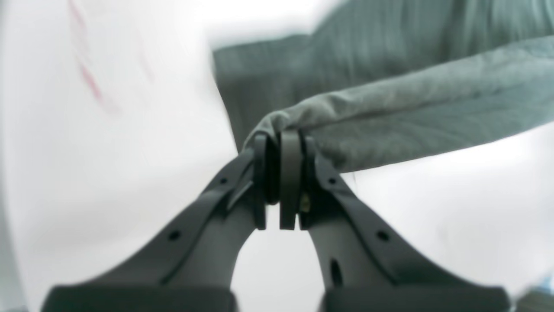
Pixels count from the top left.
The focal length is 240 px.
the depth at the spot at pixel x=232, y=103? (in cm) Answer in JSON. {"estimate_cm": 30.8}
Next, the distance between the spot at pixel x=160, y=192 and the spot at pixel x=232, y=103. (in cm) Answer in JSON. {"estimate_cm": 14.6}
Tell me the distance from the viewpoint to the spot at pixel x=74, y=236. (in cm) Answer in JSON. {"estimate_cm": 29.4}
Which one's nearer, the spot at pixel x=229, y=27 or the spot at pixel x=428, y=242? Answer in JSON. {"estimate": "spot at pixel x=428, y=242"}
distance camera the spot at pixel x=27, y=270
(in cm) Answer in JSON. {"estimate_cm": 28.9}
The spot at pixel x=229, y=27 from the spot at pixel x=74, y=236, distance? (in cm) Answer in JSON. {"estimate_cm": 34.6}
The spot at pixel x=160, y=192 — depth? (in cm) Answer in JSON. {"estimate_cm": 29.8}
What is the distance between the camera and the spot at pixel x=36, y=24? (in cm) Answer in JSON. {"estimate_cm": 35.4}
